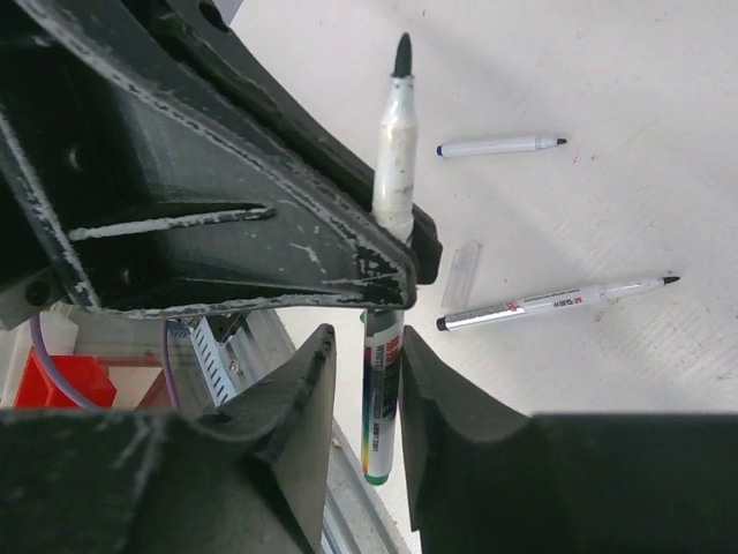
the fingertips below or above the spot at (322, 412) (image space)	above
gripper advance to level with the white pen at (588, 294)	0.064 m
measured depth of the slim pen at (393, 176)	0.092 m
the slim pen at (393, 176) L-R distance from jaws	right 0.006 m
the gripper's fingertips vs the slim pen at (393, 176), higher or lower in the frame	lower
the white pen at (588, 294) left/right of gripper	right
